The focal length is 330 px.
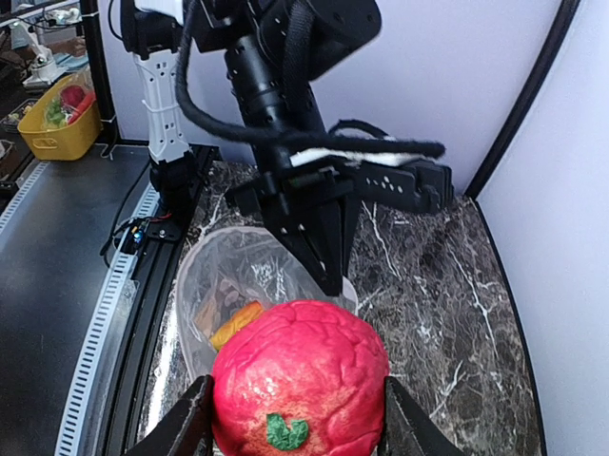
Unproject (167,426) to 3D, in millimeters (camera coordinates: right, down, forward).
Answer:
(-30, 47, 63)

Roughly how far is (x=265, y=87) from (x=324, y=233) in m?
0.107

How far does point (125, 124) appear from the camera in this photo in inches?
29.56

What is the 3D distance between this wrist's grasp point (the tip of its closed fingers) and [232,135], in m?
0.098

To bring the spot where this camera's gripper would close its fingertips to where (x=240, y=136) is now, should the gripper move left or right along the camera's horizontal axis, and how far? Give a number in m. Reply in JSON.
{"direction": "left", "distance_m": 0.023}

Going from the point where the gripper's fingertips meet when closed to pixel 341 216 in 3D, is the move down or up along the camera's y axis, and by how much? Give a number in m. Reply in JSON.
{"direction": "up", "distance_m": 0.061}

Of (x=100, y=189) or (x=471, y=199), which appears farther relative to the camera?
(x=471, y=199)

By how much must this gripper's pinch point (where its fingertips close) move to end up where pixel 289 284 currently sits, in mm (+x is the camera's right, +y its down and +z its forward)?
(-6, 1, 214)

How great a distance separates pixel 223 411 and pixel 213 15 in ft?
0.782

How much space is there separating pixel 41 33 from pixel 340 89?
0.790 metres

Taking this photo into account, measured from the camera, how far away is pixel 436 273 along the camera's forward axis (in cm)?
63.5

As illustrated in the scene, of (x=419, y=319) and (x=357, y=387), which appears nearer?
(x=357, y=387)

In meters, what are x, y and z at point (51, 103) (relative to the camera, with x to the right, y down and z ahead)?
(-0.652, -0.336, 0.659)

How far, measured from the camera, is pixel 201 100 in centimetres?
69.1

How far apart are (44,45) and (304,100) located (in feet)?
2.849

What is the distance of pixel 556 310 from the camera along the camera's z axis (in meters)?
0.495

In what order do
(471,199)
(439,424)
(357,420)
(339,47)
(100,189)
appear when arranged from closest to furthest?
(357,420), (339,47), (439,424), (100,189), (471,199)

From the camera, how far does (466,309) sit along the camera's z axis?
58.5cm

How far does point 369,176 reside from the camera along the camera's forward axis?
17.5 cm

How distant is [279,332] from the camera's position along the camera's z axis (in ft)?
0.293

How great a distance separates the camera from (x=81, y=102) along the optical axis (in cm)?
68.2

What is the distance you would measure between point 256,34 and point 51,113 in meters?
0.784

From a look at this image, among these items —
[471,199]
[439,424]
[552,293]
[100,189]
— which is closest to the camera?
[439,424]

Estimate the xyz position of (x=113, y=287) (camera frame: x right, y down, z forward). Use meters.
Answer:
(-0.325, 0.105, 0.515)

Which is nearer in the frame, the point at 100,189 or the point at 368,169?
the point at 368,169

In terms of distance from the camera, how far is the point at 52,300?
47.2 centimetres

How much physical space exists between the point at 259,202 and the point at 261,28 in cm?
11.2
